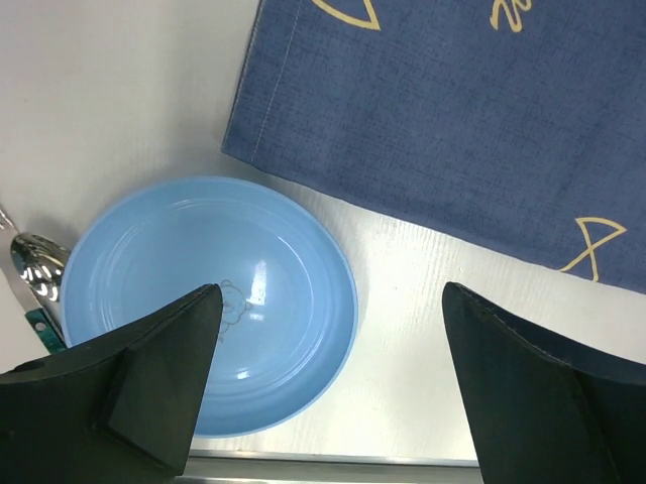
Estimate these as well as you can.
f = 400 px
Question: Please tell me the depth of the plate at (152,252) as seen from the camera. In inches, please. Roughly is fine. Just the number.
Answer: 11

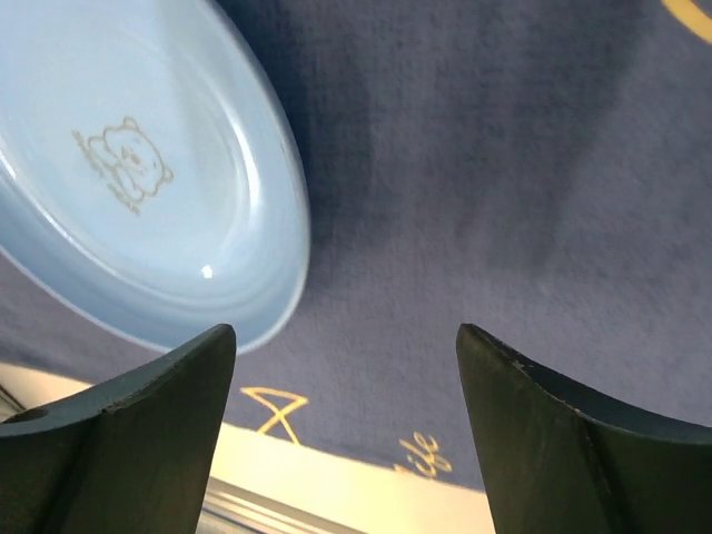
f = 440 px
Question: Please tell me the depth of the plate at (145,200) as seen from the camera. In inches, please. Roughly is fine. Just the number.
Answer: 8

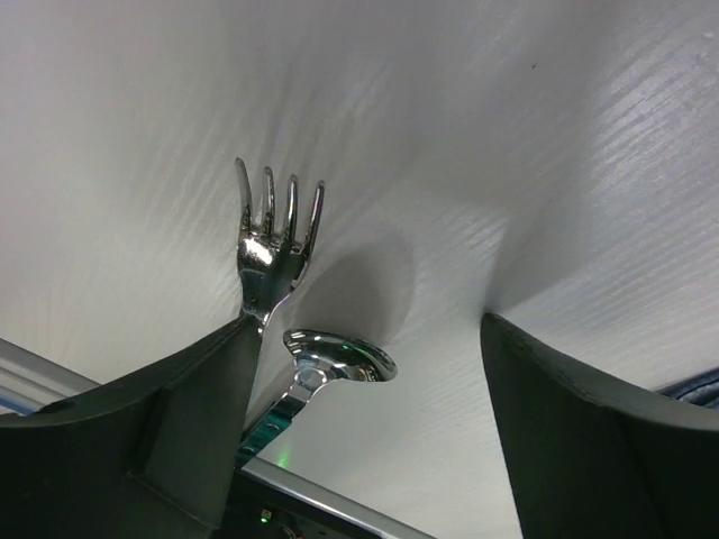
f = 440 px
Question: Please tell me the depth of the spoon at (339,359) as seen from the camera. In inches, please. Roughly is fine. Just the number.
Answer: 7

